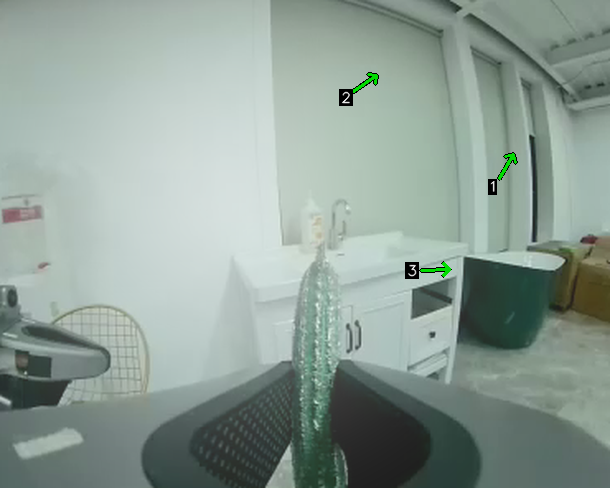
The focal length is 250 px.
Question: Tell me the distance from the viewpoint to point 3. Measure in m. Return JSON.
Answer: {"estimate_m": 1.03}

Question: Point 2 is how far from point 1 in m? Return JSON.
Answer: {"estimate_m": 1.78}

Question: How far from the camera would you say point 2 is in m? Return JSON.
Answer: {"estimate_m": 1.47}

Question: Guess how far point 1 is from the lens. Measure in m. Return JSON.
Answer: {"estimate_m": 2.01}

